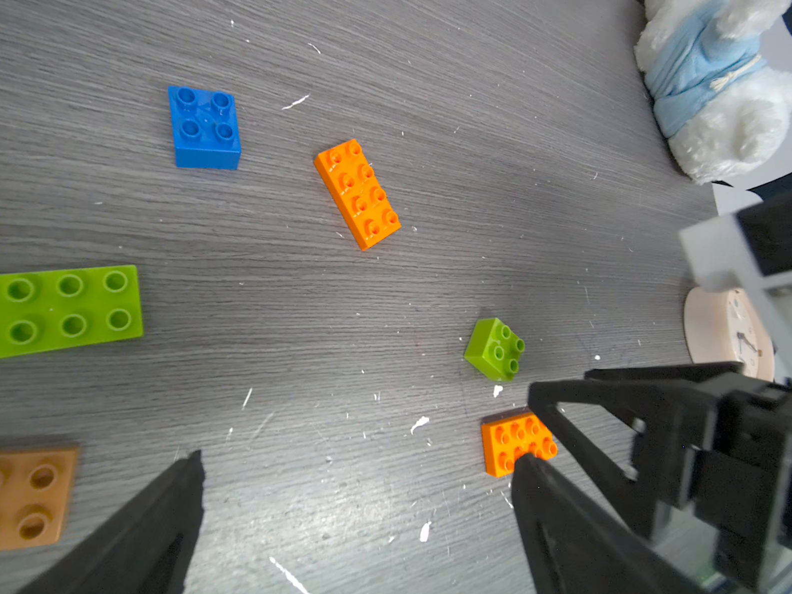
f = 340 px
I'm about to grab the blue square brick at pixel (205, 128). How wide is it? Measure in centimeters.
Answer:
~3.2 cm
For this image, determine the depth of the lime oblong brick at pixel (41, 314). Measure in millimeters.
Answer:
~138 mm
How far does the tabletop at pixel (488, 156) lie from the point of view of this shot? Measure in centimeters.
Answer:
~29.8 cm
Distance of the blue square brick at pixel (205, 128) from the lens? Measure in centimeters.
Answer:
~17.1 cm
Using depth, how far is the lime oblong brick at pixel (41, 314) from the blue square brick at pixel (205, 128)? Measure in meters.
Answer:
~0.107 m
